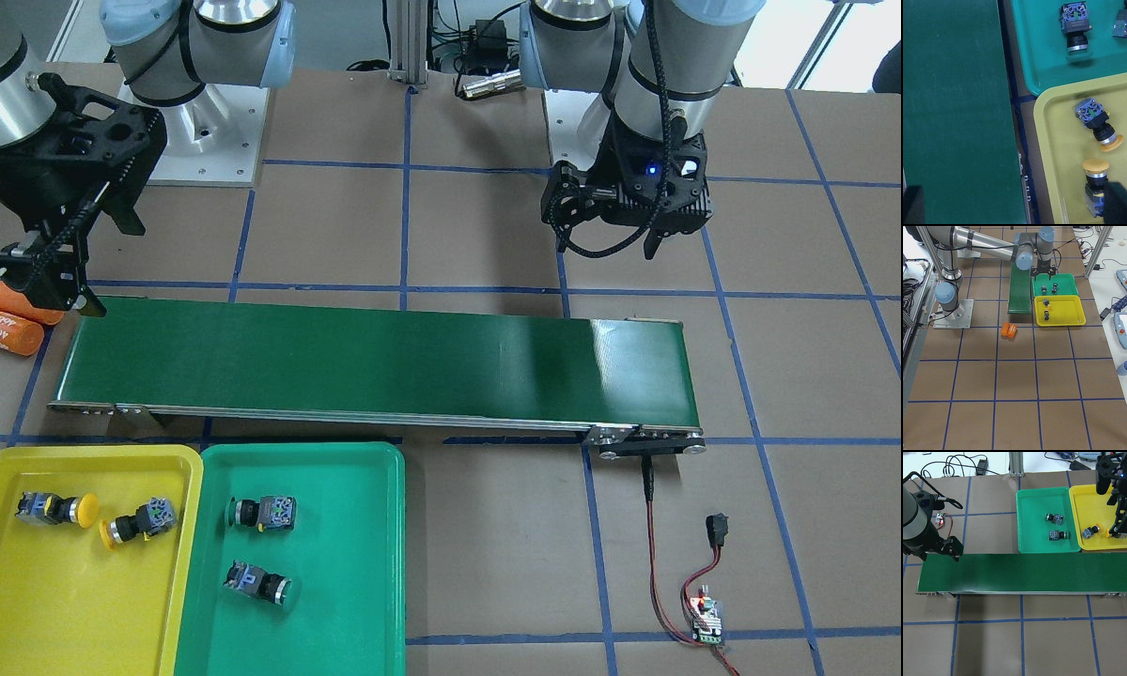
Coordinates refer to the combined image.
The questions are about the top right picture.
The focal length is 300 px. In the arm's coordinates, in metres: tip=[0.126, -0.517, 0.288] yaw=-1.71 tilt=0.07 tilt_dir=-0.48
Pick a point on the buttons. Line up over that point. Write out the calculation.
Buttons: pixel (1074, 27)
Where the gripper would land: (996, 123)
Offset right in the picture ≈ 0.114 m
Offset up in the picture ≈ 0.128 m
Picture right, in the arm's axes = (cos(yaw), sin(yaw)) = (cos(-1.71), sin(-1.71)) = (-0.139, -0.990)
Picture up, in the arm's axes = (-sin(yaw), cos(yaw)) = (0.990, -0.139)
Move = offset right · picture right + offset up · picture up = 0.114 · (-0.139, -0.990) + 0.128 · (0.990, -0.139) = (0.111, -0.131) m
New position = tip + move = (0.126, -0.517) + (0.111, -0.131) = (0.237, -0.648) m
Distance to move = √(0.111² + (-0.131)²) = 0.172 m
Lined up already (within 0.02 m)? 0.172 ≥ 0.02, so no
